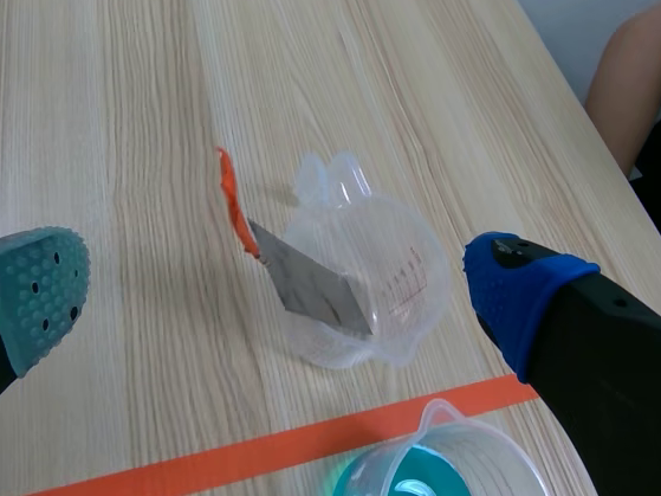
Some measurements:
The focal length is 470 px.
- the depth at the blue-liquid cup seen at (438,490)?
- I'd say 10.7 inches.
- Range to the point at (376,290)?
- I'd say 13.0 inches.
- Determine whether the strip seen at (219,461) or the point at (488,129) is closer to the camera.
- The strip seen at (219,461) is nearer.
